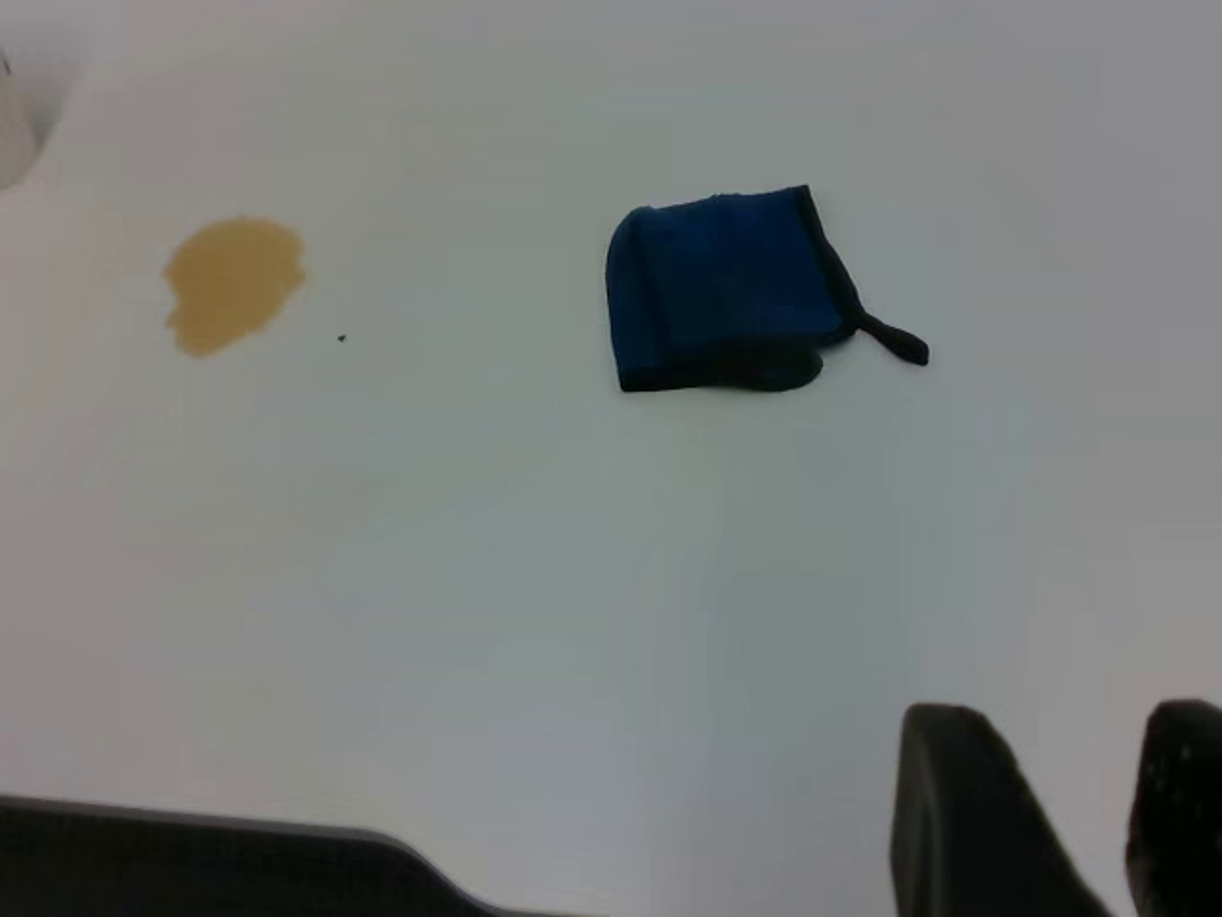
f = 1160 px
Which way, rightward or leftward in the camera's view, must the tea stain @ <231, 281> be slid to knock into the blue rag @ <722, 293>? Rightward
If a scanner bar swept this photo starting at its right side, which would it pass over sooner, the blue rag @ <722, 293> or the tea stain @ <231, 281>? The blue rag
